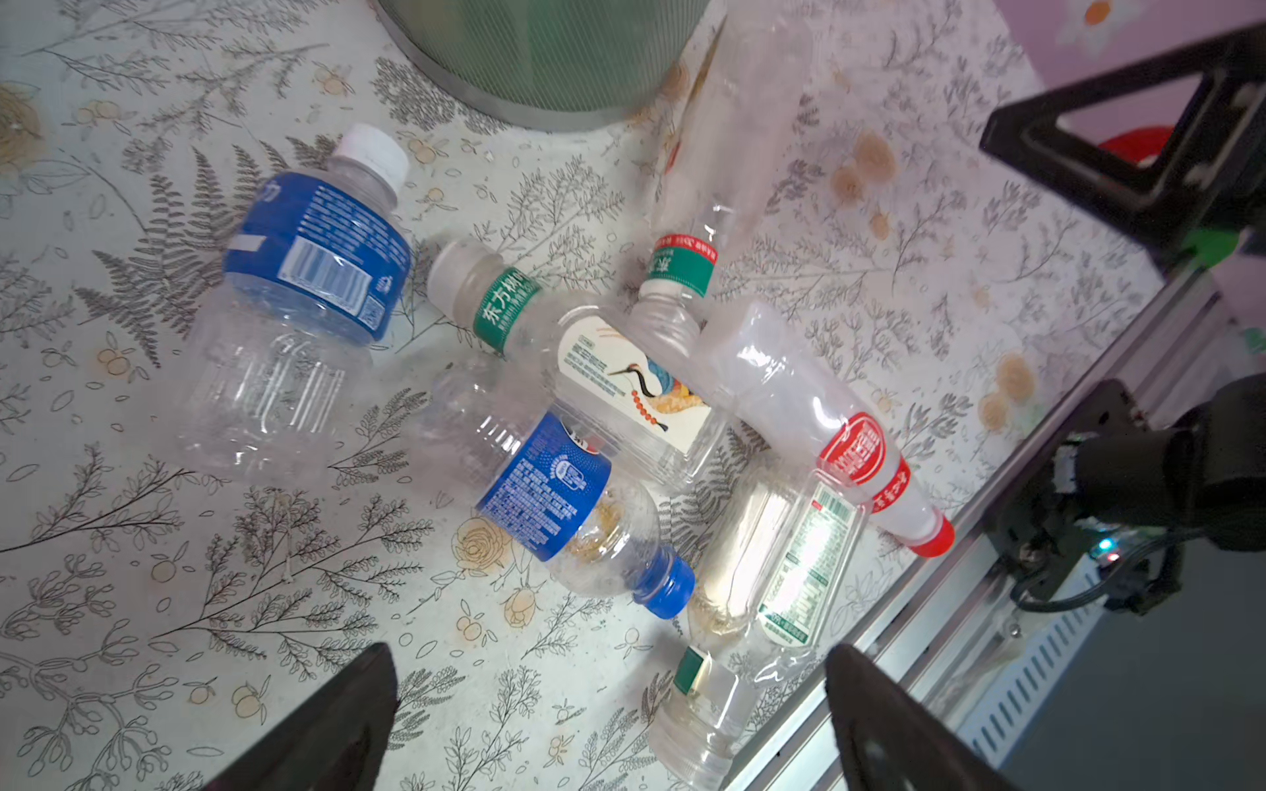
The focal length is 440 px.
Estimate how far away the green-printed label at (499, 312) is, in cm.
21.1
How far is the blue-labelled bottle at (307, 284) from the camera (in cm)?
18.4
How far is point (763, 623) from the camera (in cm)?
21.3
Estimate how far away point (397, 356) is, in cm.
24.3
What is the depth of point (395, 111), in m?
0.263
